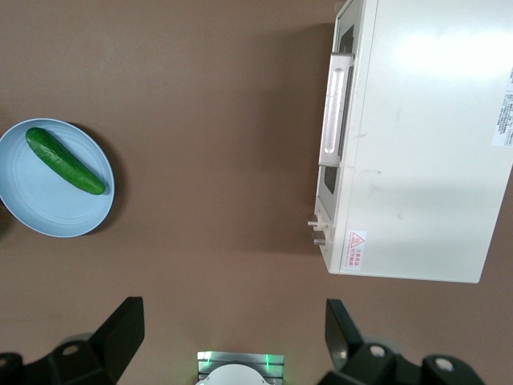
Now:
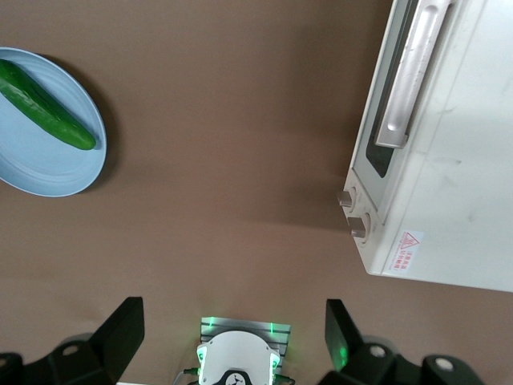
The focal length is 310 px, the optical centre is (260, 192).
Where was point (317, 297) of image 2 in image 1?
[304, 324]
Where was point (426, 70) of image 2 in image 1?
[344, 110]
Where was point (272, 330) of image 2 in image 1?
[267, 363]
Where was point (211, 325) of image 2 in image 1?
[208, 361]
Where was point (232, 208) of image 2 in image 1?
[221, 241]
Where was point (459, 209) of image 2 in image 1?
[389, 210]
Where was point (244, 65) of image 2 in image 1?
[224, 120]
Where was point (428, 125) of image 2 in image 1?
[351, 146]
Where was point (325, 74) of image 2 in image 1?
[288, 123]
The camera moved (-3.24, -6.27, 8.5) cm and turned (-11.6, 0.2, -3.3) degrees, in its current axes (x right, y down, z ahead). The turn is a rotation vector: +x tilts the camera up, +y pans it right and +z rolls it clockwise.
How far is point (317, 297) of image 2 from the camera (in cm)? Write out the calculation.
Match in image 1: (304, 324)
Lens distortion: small
Corrected for the turn = (304, 324) rotated by (11.6, -0.2, 3.3) degrees = (295, 257)
Shift in y = 257 − 297 = -40 px
Pixels from centre = 257 − 192 = 65 px
Depth = (focal length × move down − pixels from centre × move ahead) / shift = (310 × (-6.27) − 65 × 8.5) / (-40) = (-1943.7 − 552.5) / (-40) = -2496.2 / (-40) = 62.4 cm
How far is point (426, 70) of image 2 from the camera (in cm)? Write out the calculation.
Match in image 1: (344, 110)
Lens distortion: small
Corrected for the turn = (344, 110) rotated by (11.6, -0.2, 3.3) degrees = (356, 44)
Shift in x = 356 − 426 = -70 px
Pixels from centre = 356 − 260 = 96 px
Depth = (focal length × move right − pixels from centre × move ahead) / shift = (310 × (-3.24) − 96 × 8.5) / (-70) = (-1004.4 − 816) / (-70) = -1820.4 / (-70) = 26.0 cm
